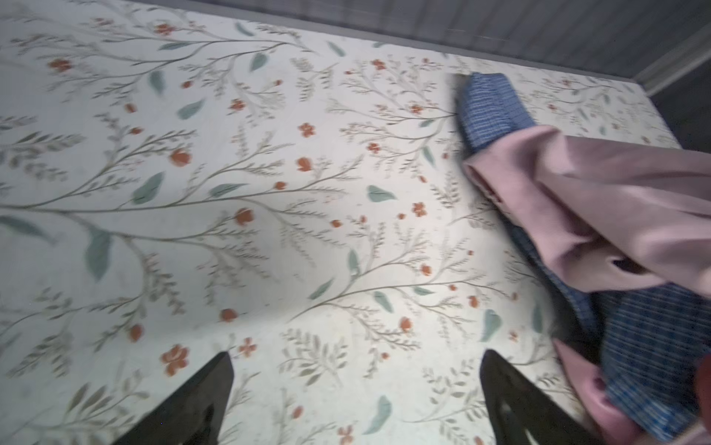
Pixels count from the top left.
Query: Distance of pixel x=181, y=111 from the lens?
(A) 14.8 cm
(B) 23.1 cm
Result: B
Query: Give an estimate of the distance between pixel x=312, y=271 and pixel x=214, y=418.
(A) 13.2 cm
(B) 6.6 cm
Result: A
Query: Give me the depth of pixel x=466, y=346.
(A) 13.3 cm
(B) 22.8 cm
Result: B
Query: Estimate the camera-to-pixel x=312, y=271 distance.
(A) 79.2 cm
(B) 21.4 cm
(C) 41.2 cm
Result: B
